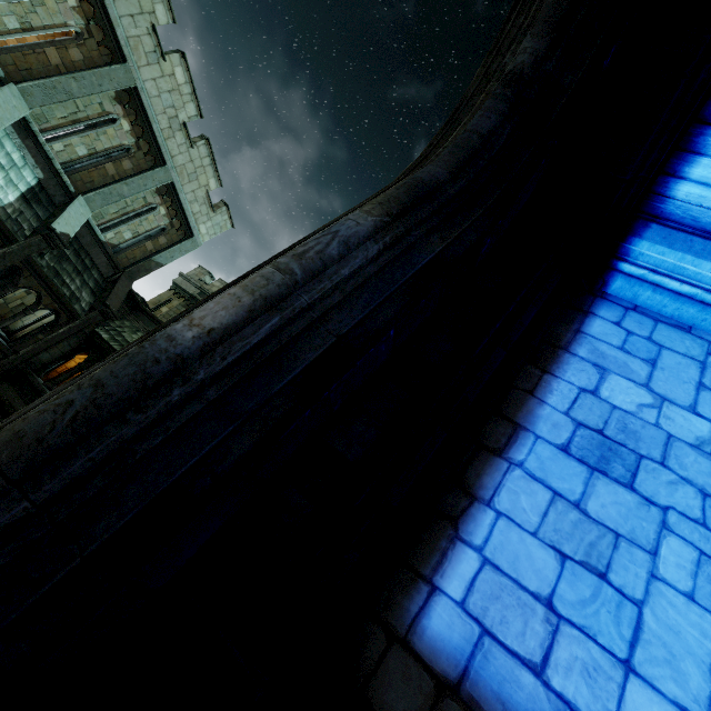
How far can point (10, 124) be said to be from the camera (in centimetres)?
1047

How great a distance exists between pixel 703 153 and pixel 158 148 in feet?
53.1

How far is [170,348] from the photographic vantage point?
108 centimetres

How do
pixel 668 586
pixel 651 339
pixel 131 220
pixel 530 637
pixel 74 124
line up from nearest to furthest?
1. pixel 530 637
2. pixel 668 586
3. pixel 651 339
4. pixel 74 124
5. pixel 131 220

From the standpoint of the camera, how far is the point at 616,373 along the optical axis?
3.13 meters

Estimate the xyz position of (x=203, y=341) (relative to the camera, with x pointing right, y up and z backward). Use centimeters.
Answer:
(-48, 4, -112)

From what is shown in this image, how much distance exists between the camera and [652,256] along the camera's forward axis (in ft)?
11.5

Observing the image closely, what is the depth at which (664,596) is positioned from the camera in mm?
2098

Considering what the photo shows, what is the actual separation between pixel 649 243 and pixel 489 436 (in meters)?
2.63

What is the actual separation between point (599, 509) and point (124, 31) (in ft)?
55.7

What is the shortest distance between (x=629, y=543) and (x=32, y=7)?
1685cm

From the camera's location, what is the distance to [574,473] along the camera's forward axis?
2.57 metres

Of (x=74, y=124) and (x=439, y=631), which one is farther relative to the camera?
(x=74, y=124)

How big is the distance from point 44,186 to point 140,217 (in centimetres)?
317

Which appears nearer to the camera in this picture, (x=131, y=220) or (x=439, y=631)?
(x=439, y=631)

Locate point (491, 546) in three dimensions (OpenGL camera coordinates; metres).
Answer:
(0.87, -1.22, -2.27)

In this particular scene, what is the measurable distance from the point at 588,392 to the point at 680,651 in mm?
1694

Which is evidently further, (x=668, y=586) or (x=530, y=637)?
(x=668, y=586)

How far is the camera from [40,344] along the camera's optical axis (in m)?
12.6

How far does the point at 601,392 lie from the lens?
3004 mm

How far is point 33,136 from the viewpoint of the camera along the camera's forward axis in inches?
430

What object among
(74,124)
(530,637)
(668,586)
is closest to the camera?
(530,637)

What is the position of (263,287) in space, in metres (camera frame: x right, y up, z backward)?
(-0.32, 0.24, -1.26)
